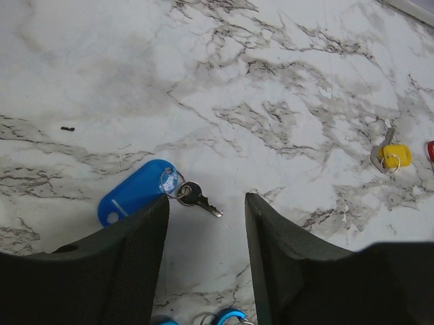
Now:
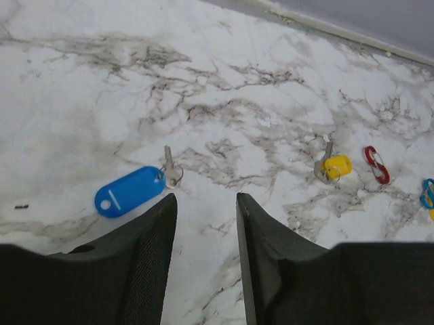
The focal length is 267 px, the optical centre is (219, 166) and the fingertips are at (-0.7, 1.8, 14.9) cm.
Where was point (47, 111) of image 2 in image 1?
[104, 34]
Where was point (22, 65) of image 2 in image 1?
out of view
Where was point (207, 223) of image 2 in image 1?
[253, 187]
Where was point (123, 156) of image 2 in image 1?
[175, 97]
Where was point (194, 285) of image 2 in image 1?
[231, 249]
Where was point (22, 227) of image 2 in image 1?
[65, 149]
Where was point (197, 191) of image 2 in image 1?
[248, 150]
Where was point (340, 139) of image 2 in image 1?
[402, 128]
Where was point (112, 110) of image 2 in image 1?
[170, 47]
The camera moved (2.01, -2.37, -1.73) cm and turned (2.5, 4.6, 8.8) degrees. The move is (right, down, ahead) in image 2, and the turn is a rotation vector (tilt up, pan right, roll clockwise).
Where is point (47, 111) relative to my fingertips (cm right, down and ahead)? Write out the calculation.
Same point in image 1: (104, 34)
Lens distortion: small
Without the rotation = (104, 34) rotated by (-2.5, -4.6, -8.8) degrees = (61, 64)
Parallax in y = 64 - 111 = -47 px
Pixels from centre = 64 - 166 = -102 px
Depth = (focal length · move down - pixels from centre · move ahead) / parallax = (267 · (-2.37) - (-102) · (-1.73)) / (-47) = (-632.79 - 176.46) / (-47) = -809.25 / (-47) = 17.2 cm
Right of the camera ≈ -11.3 cm
Down from the camera ≈ -3.6 cm
From the fingertips = (right, down, depth) - fingertips = (-11.3, -3.6, 17.2) - (-0.7, 1.8, 14.9) = (-10.6, -5.4, 2.3) cm
If I closed now, would that point be between the fingertips? no
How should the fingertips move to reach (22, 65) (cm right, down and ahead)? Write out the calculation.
Same point in image 1: out of view, so can't triangulate
Depth ≈ 16.9 cm
Right of the camera ≈ -12.7 cm
Down from the camera ≈ -6.5 cm
From the fingertips = (right, down, depth) - fingertips = (-12.7, -6.5, 16.9) - (-0.7, 1.8, 14.9) = (-12.0, -8.3, 2.0) cm
If I closed now, would that point be between the fingertips? no
